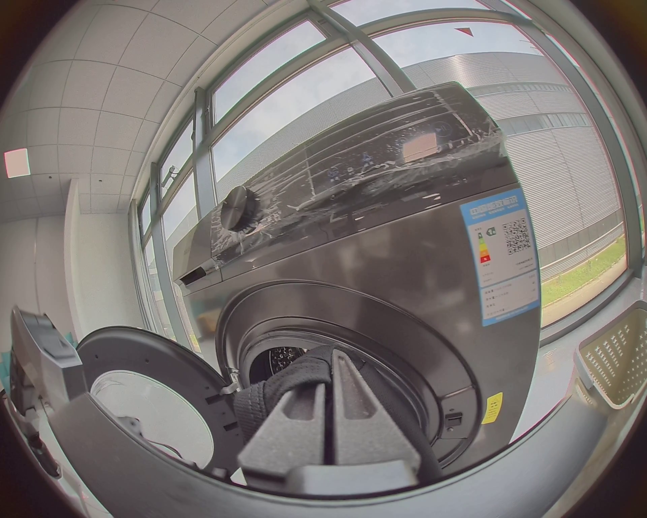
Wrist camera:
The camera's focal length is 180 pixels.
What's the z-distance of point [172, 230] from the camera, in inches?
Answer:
I'd say 67.9 inches.
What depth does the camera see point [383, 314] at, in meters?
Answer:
Somewhere near 0.157 meters.
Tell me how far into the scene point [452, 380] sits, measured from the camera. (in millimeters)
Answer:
133 millimeters, roughly.
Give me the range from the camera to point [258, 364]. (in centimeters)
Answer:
It's 27.3 centimeters away.
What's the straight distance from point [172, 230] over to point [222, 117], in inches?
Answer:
It's about 57.6 inches.
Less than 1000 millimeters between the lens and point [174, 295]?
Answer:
Nope
